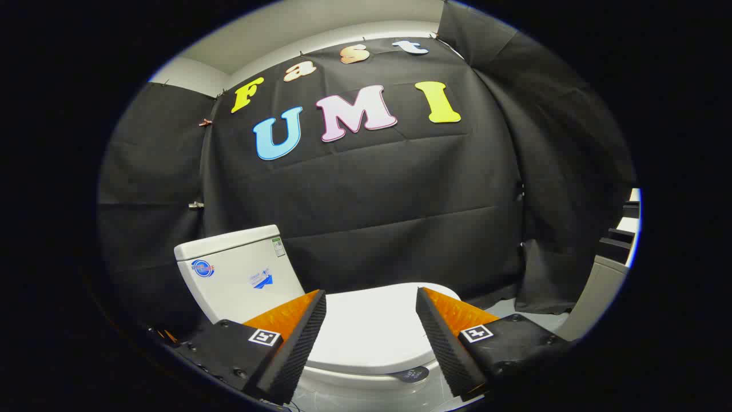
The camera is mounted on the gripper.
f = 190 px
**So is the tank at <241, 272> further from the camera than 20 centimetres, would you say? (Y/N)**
Y

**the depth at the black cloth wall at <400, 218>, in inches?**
around 30.9 inches

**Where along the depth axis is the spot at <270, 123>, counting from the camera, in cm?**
around 83.7 centimetres

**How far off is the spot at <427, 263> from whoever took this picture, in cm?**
around 78.1 centimetres

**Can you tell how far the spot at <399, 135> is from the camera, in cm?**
around 75.8 centimetres

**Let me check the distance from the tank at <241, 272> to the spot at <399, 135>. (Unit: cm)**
around 82.5 centimetres

